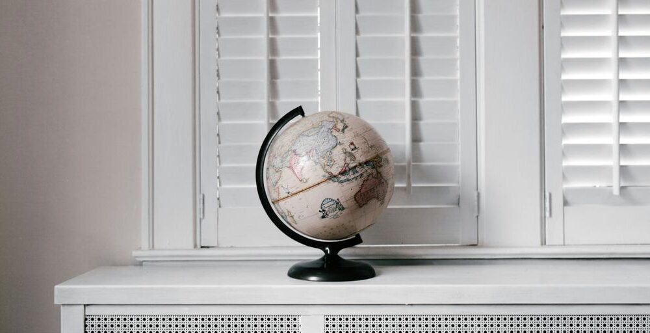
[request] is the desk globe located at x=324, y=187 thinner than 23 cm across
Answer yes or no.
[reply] no
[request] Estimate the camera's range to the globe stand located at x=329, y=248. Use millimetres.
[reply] I'd estimate 1870 mm.
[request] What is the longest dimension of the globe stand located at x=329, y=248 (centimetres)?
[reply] 36.7 cm.
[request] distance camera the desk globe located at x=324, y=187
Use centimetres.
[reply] I'd say 175.9 cm.
